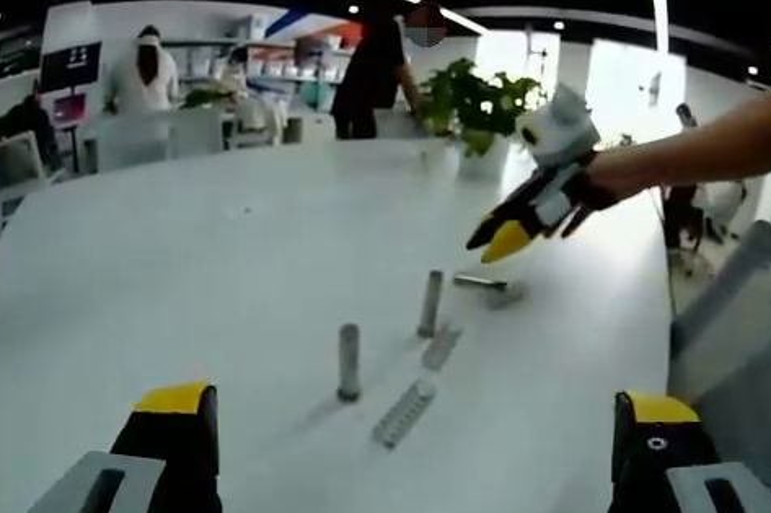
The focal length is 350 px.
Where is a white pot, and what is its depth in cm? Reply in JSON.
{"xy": [478, 166], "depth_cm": 90.8}
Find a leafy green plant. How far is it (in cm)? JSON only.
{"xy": [473, 106], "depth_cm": 89.6}
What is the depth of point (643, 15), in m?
3.15
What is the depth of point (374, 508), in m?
0.14
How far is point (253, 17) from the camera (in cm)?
378.9
